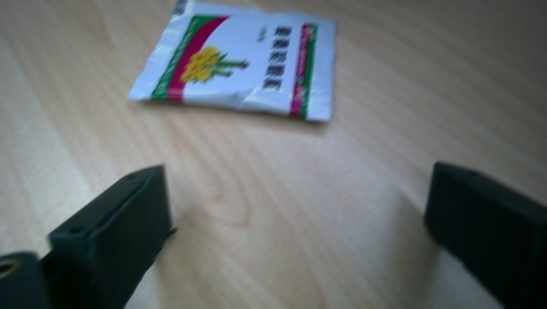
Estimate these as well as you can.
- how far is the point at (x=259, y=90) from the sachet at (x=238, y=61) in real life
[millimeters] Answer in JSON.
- {"answer_mm": 20}
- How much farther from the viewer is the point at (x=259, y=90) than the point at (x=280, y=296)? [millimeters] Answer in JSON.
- {"answer_mm": 28}
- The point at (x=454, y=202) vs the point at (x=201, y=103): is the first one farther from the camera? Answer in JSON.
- {"answer": false}
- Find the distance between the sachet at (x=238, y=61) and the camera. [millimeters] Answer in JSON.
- {"answer_mm": 123}
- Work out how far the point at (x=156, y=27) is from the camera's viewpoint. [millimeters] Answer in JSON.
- {"answer_mm": 146}
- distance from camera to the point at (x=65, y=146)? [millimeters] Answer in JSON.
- {"answer_mm": 112}
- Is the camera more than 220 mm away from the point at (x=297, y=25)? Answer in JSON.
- {"answer": false}
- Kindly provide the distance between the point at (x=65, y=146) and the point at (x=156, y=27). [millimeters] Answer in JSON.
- {"answer_mm": 75}
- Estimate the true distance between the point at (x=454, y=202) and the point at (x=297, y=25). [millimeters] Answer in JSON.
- {"answer_mm": 106}
